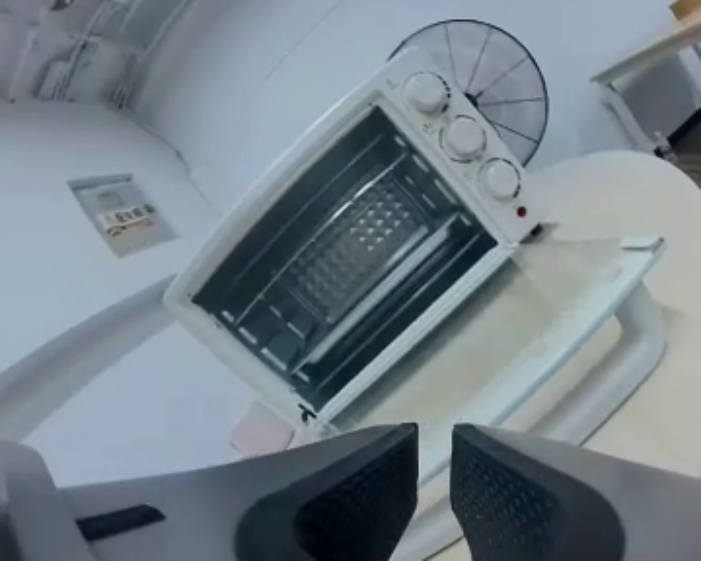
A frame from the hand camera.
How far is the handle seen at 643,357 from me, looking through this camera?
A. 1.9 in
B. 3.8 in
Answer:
B
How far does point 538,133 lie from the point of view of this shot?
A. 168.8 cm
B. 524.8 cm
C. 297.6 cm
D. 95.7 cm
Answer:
D
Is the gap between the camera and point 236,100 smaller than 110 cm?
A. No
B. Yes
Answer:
A
